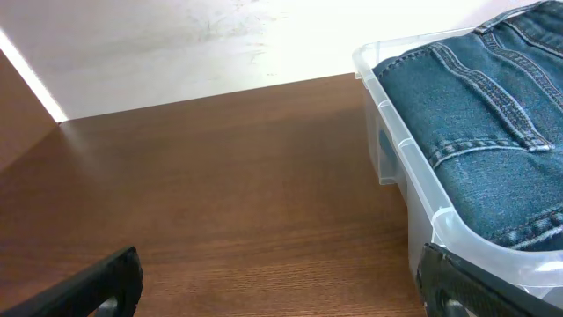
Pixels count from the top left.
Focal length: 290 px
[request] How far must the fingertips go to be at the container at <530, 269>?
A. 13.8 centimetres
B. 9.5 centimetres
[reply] B
